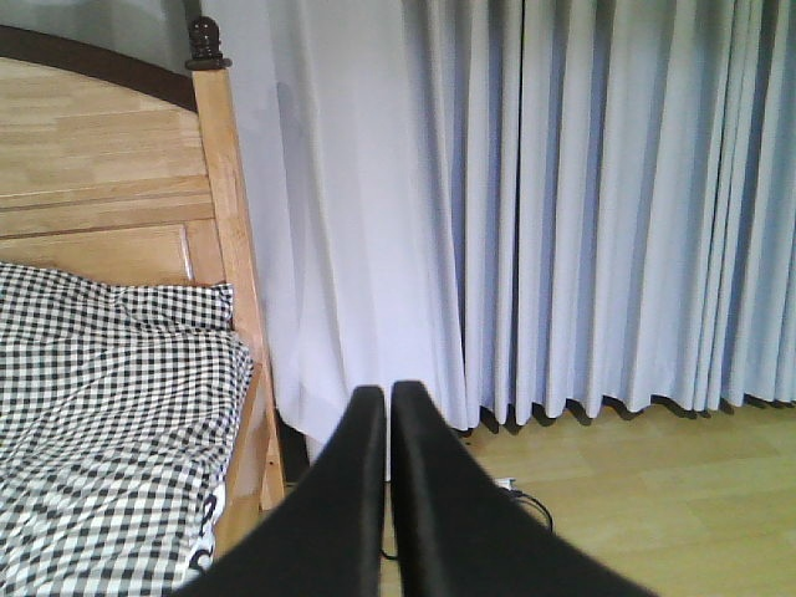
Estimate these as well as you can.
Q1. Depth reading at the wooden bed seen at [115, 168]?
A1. I'd estimate 123.0 cm.

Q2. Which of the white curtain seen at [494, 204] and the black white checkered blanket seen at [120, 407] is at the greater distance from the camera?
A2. Looks like the white curtain.

